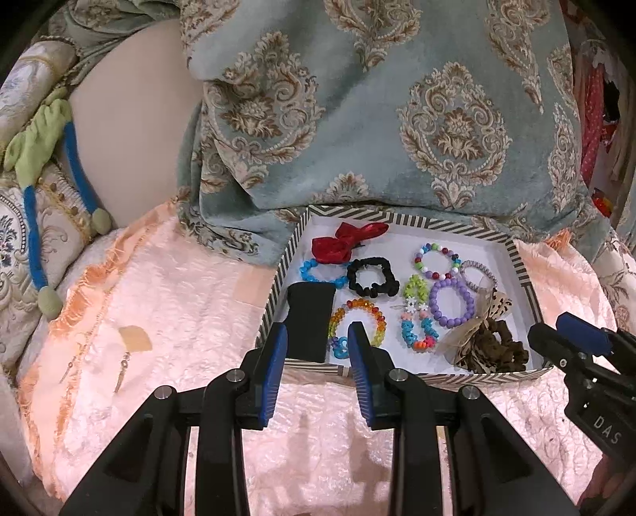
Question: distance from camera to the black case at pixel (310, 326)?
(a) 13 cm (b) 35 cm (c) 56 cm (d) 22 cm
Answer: d

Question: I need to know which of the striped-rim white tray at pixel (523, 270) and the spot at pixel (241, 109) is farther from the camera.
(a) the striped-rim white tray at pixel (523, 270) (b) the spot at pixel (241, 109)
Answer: b

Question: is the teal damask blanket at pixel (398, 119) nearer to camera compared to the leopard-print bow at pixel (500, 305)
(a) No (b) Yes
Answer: a

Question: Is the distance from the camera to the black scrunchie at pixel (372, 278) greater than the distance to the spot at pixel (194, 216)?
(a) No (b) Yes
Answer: a

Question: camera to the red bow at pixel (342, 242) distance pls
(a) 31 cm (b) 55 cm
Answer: a

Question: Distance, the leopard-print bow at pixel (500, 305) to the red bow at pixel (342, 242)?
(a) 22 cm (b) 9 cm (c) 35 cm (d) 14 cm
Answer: a

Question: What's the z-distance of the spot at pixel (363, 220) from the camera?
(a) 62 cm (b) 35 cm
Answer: b

